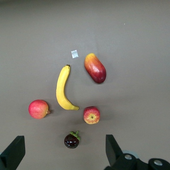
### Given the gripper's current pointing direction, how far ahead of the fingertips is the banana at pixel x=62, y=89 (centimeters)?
38.7 centimeters.

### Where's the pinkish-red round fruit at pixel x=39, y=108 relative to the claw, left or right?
Left.

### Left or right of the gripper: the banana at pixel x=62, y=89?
Left.

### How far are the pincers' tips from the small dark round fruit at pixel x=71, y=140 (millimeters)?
405 millimeters.

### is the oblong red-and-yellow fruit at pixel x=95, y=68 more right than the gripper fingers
Yes.

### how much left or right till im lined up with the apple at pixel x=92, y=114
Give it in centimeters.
Right by 7.6 centimeters.

